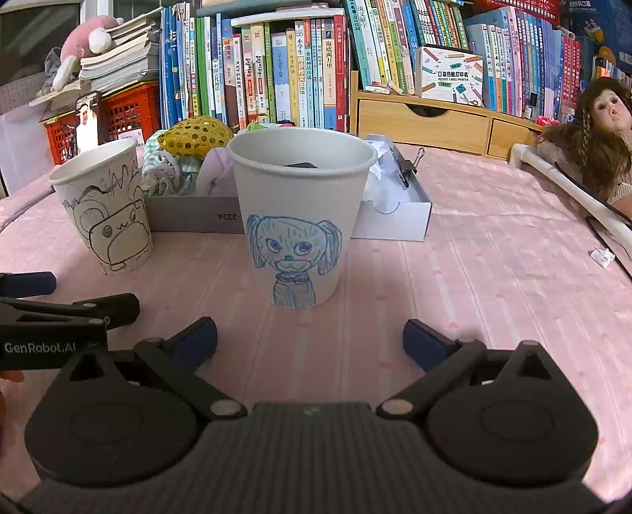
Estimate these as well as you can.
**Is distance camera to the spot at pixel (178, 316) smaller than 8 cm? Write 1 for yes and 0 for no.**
0

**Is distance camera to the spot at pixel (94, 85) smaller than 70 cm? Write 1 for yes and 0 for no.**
1

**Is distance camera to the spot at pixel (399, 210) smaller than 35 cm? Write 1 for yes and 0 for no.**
1

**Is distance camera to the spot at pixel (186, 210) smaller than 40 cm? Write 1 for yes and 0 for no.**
1

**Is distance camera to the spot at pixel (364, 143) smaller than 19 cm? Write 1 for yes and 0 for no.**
1

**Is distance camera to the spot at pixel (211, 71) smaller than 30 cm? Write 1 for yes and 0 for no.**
0

